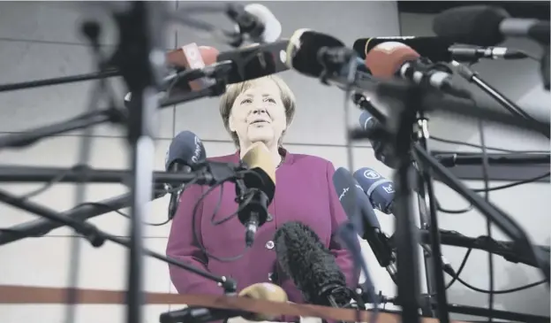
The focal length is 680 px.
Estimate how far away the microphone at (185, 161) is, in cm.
110.2
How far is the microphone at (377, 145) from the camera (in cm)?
72.8
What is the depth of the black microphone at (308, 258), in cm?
101.3
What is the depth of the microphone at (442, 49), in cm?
82.8
